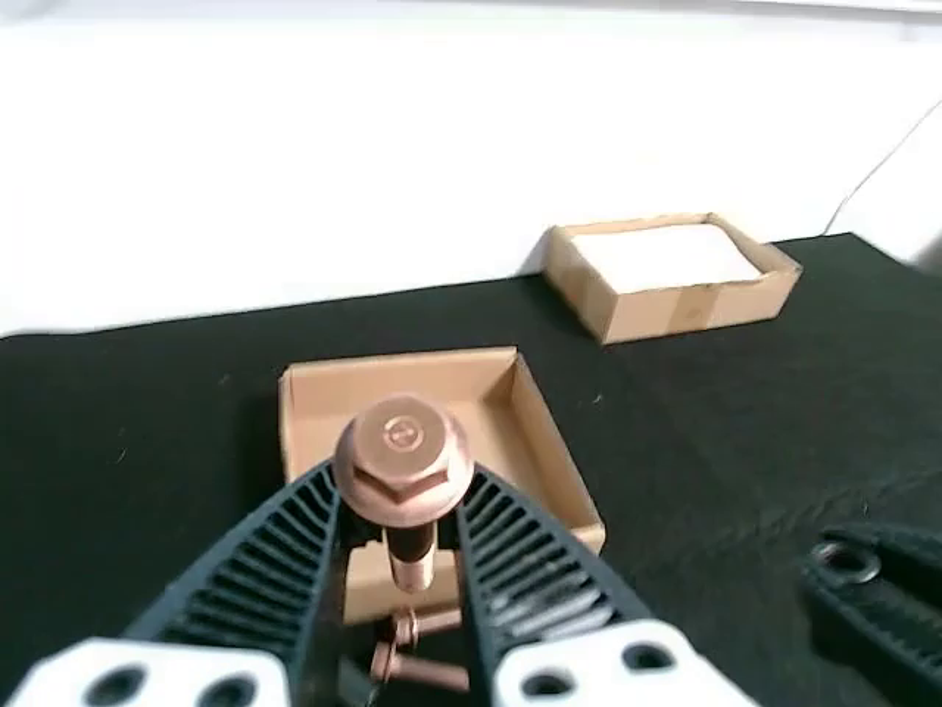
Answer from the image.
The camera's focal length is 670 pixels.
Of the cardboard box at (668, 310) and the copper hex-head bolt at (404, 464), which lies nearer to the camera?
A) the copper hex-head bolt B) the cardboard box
A
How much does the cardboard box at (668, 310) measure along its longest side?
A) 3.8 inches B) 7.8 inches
B
